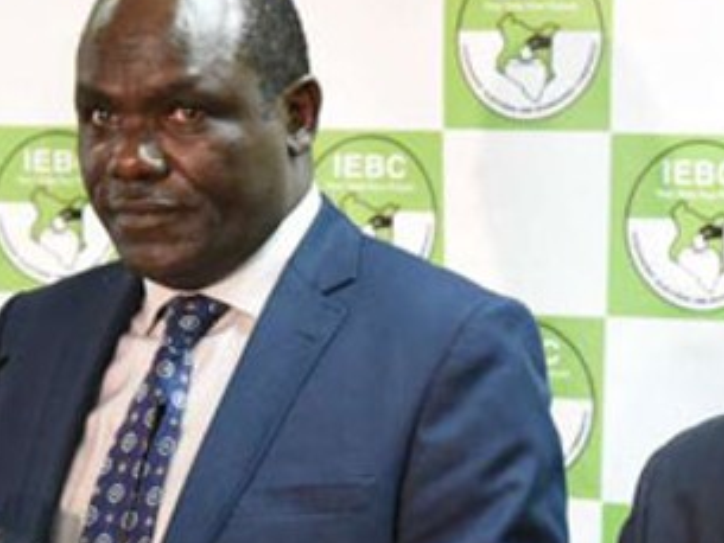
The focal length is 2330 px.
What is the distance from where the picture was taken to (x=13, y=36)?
12.9 feet

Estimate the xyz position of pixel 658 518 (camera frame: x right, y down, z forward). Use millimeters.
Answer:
(381, 318, 3030)

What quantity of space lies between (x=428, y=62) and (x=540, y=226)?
0.32 metres

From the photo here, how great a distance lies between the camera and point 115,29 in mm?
3042

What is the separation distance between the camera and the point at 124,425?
3059 millimetres

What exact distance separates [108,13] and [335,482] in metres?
0.69

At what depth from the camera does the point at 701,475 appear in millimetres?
3037

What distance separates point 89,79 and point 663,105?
984mm

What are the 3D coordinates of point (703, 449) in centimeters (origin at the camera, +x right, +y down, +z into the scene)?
(45, 23, 308)

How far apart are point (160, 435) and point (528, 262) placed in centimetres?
84

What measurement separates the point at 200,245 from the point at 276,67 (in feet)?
0.86

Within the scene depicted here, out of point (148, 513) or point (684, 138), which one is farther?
point (684, 138)

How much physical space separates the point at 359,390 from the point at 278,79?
0.43 metres

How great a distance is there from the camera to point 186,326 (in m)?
3.11

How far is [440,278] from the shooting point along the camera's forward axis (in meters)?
3.14

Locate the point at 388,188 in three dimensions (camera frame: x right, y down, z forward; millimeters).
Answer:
(41, -132, 3733)

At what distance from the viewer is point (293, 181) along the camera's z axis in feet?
10.3

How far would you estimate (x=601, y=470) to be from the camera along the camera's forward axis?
363 cm

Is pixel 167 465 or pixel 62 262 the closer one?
pixel 167 465

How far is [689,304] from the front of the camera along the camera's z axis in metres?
3.58
